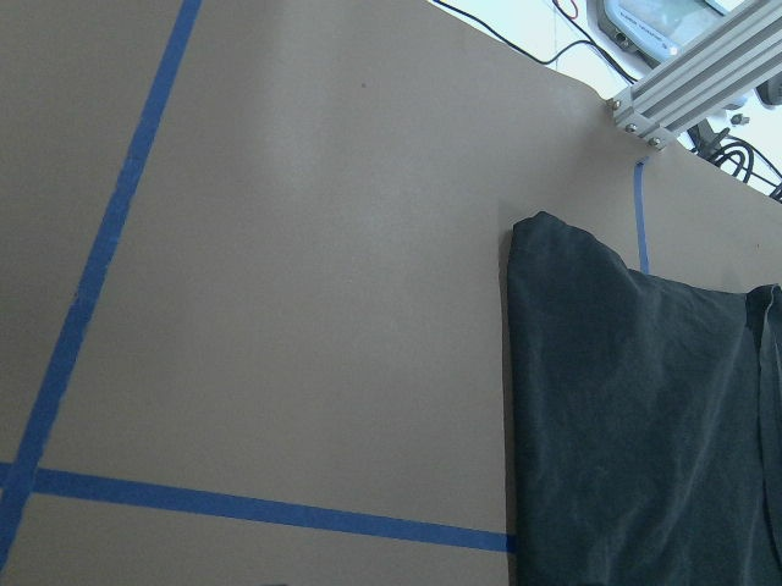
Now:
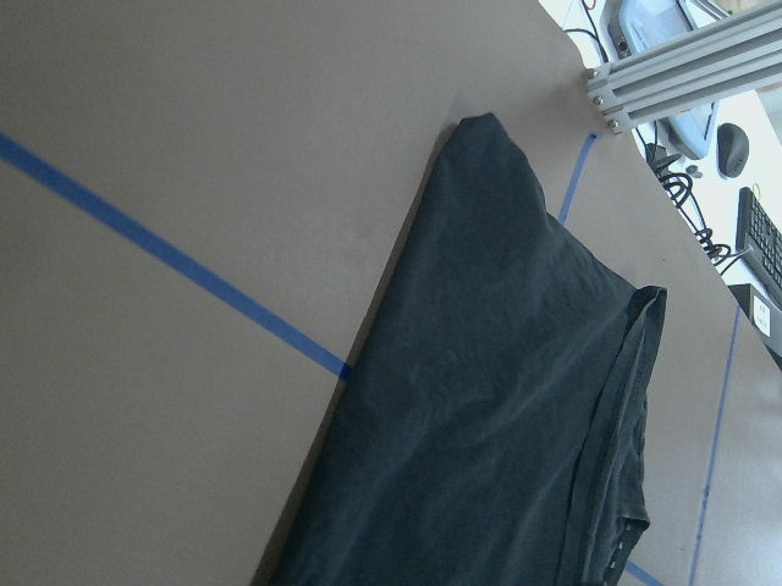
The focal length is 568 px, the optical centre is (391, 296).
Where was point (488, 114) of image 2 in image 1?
[539, 212]
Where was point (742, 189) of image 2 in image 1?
out of view
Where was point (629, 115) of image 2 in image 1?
[668, 128]
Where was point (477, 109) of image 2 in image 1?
[524, 203]
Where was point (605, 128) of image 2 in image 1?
[648, 149]
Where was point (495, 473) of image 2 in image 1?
[691, 569]
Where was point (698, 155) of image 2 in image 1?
[738, 104]
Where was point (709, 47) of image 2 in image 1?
[731, 44]
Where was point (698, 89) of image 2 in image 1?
[734, 83]
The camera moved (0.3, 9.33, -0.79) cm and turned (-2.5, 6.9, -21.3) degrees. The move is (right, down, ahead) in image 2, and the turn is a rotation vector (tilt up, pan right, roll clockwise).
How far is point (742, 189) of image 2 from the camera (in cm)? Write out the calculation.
Same point in image 1: out of view, so can't triangulate
Estimated depth ≈ 114.8 cm
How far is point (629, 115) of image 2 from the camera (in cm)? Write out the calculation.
Same point in image 1: (668, 128)
Lens distortion: small
Corrected for the turn = (668, 128) rotated by (2.5, -6.9, 21.3) degrees = (635, 207)
Disparity in y = 207 − 115 = 92 px
Pixels from centre = 207 − 296 = -89 px
Depth = (focal length × move down − pixels from centre × move ahead) / disparity = (568 × 9.33 − (-89) × (-0.79)) / 92 = (5299.44 − 70.31) / 92 = 5229.13 / 92 = 56.8 cm
